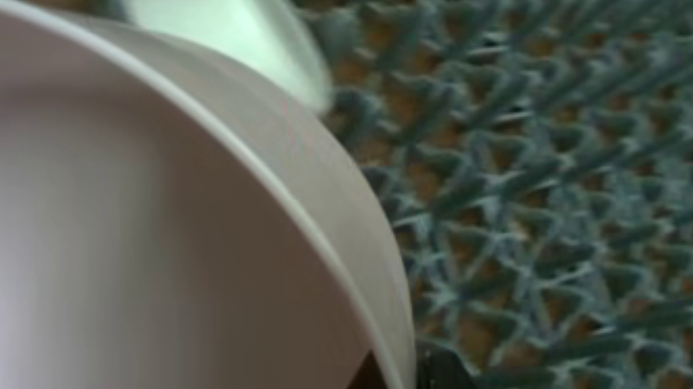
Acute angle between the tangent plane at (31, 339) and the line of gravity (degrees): 62
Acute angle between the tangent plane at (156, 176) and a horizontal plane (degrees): 58
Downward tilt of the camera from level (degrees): 65
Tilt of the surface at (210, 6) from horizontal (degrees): 13
